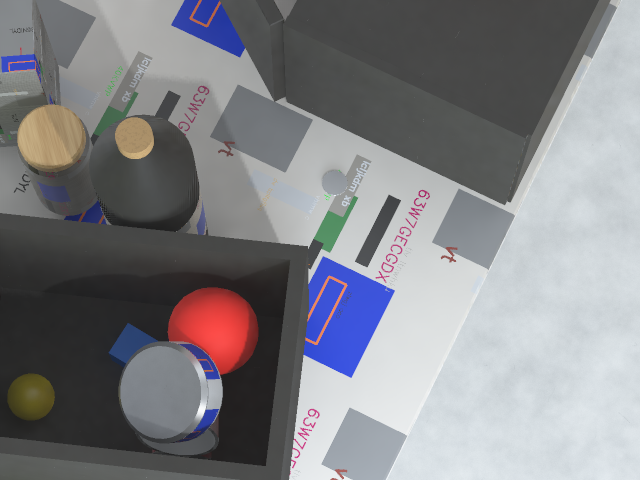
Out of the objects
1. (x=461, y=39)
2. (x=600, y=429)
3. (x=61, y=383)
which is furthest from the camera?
(x=600, y=429)

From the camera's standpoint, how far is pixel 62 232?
5.696 feet

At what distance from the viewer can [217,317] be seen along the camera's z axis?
69.24 inches

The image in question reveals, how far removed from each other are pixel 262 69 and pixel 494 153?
25.5 centimetres

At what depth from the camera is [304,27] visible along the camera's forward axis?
70.94 inches

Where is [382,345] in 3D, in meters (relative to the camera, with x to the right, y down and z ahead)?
(0.058, 0.098, 1.936)

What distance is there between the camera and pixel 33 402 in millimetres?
1878

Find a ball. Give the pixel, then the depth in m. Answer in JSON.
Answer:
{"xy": [31, 397], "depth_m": 1.877}

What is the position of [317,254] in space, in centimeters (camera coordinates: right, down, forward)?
(-0.2, 1.4, 195.9)

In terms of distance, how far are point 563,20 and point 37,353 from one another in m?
0.571

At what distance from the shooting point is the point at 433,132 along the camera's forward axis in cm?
187.6

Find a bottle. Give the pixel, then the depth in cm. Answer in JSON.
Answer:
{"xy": [147, 176], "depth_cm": 169.6}

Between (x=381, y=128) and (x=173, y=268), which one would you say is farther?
(x=381, y=128)

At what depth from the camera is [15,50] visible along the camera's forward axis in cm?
180.0

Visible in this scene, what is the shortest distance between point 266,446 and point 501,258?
753 mm

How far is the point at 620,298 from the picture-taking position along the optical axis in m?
2.577

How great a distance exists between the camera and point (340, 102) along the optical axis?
192.3 cm

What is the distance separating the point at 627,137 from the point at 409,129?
79.4cm

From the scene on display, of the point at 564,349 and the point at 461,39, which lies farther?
the point at 564,349
